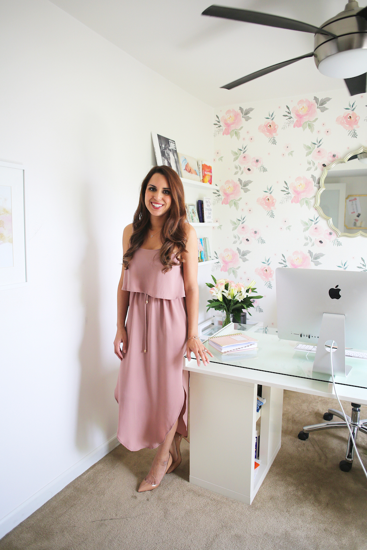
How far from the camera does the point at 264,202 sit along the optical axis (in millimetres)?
3400

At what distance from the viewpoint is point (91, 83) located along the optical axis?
2064 mm

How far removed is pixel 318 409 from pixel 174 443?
1.34 meters

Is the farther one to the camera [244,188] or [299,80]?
[244,188]

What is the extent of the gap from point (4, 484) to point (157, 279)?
120cm

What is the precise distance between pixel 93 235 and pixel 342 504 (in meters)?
1.99

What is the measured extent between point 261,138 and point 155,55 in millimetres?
1354

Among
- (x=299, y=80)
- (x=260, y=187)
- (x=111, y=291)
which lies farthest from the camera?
(x=260, y=187)

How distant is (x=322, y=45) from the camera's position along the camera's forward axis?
1.69 metres

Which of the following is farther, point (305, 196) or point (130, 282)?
point (305, 196)

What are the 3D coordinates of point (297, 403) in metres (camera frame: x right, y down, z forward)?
(0.93, 1.06, 2.97)

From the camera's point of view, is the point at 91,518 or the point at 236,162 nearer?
the point at 91,518

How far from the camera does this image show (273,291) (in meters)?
3.46

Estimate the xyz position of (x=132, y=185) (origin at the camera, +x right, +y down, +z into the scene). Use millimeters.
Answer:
(-348, -609, 2465)

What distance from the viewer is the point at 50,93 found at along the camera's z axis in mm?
1822

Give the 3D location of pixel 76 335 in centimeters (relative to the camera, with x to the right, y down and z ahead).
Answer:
(-61, 35, 209)

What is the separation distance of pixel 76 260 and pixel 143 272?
0.45 m

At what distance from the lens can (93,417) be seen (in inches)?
87.9

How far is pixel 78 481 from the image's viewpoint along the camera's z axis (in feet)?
6.75

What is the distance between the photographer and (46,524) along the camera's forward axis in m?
1.75

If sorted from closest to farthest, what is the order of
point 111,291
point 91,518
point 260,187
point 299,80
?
point 91,518, point 111,291, point 299,80, point 260,187

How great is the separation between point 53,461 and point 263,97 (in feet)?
10.5

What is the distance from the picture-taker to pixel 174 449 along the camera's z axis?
2.15 m
